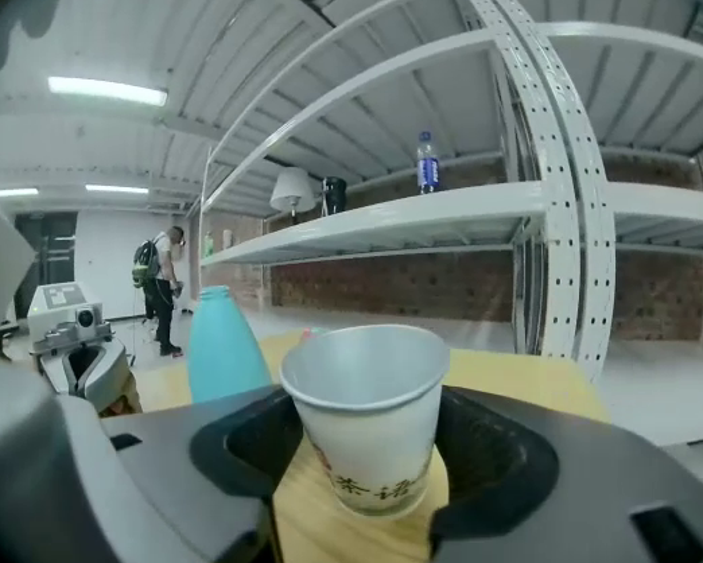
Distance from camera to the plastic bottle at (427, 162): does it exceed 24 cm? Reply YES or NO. YES.
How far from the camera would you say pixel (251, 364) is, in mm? 162 mm.
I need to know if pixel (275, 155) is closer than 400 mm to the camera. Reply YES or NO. NO.
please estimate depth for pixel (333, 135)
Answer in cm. 70.7 cm.
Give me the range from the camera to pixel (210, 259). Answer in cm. 119.4 cm.
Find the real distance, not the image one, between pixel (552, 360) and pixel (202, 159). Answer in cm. 437.9 cm.
